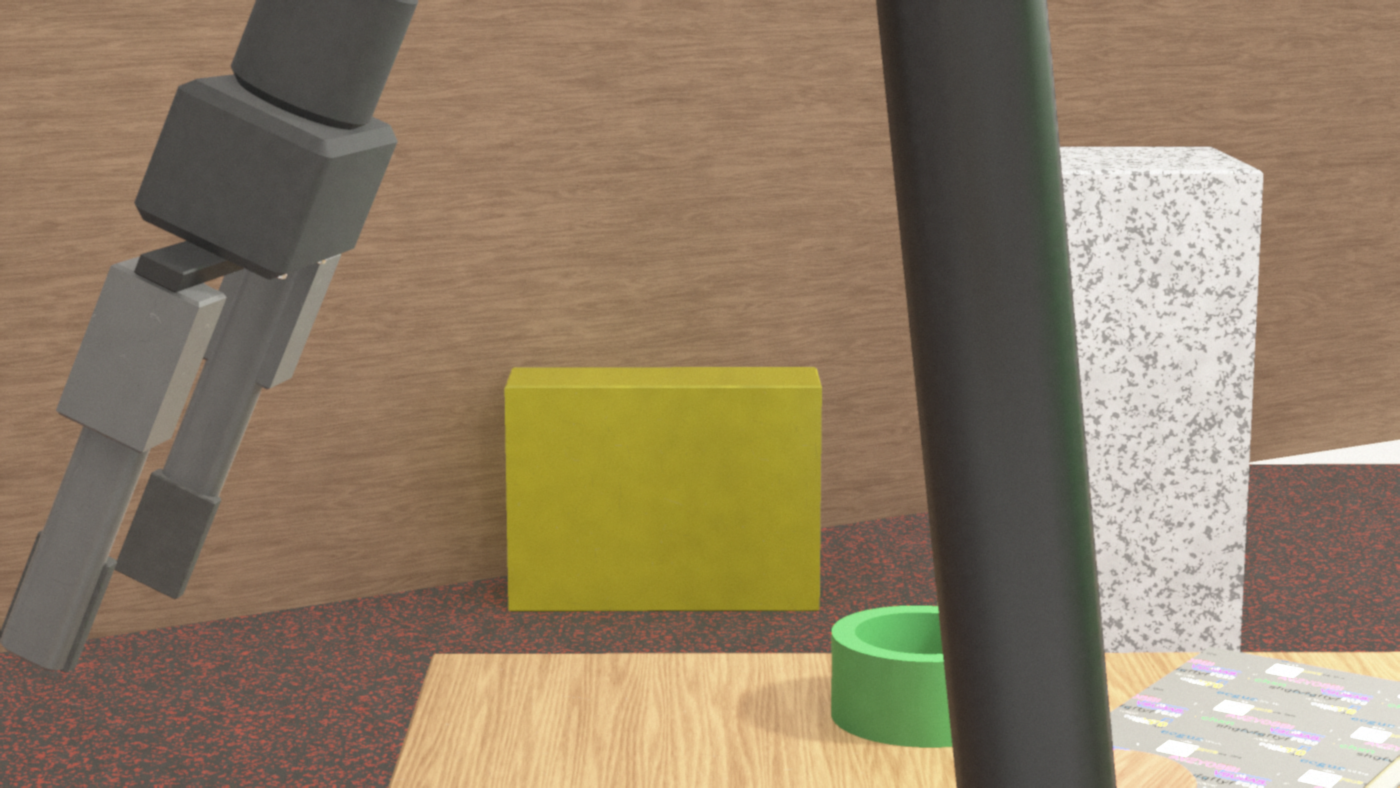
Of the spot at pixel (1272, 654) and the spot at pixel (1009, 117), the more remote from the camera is the spot at pixel (1272, 654).
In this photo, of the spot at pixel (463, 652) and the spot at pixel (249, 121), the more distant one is the spot at pixel (463, 652).
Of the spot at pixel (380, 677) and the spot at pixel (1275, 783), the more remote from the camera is the spot at pixel (380, 677).
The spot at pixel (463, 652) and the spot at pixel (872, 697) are 3.09 m apart.
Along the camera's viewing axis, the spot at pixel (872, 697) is 1.27 m out.
